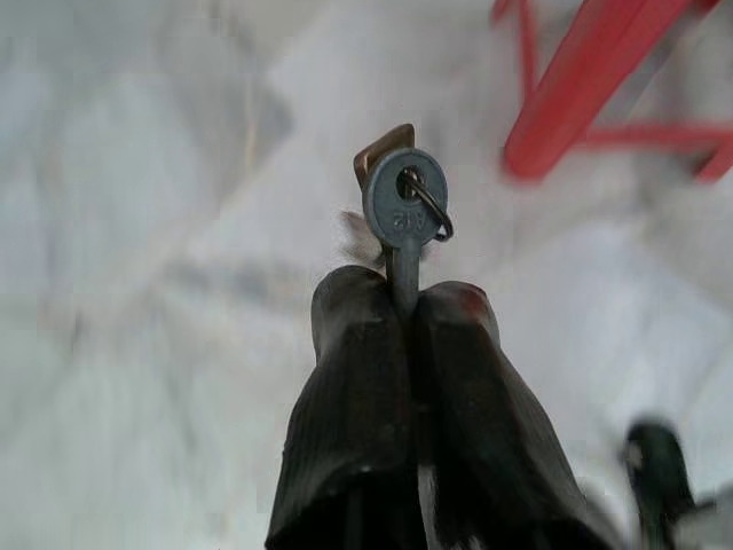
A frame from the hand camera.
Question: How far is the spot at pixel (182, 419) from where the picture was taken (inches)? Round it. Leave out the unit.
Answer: 28

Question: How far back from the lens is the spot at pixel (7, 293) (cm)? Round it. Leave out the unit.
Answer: 81

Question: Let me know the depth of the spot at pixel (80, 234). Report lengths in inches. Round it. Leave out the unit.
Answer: 32

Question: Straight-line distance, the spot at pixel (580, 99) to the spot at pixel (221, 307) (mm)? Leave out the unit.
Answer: 576

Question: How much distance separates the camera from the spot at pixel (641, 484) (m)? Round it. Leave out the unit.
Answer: 0.60

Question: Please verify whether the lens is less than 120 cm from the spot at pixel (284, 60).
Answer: yep

